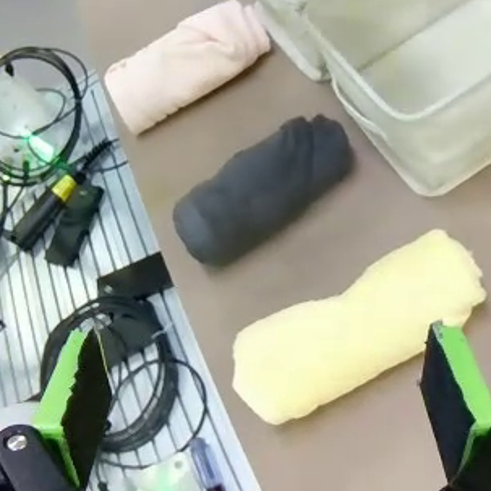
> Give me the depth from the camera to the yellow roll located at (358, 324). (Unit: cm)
48.9 centimeters
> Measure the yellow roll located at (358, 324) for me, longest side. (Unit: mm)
242 millimeters
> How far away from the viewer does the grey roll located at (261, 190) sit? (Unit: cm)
61.1 centimeters
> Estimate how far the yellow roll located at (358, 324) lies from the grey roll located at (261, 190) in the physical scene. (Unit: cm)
18.6 centimeters
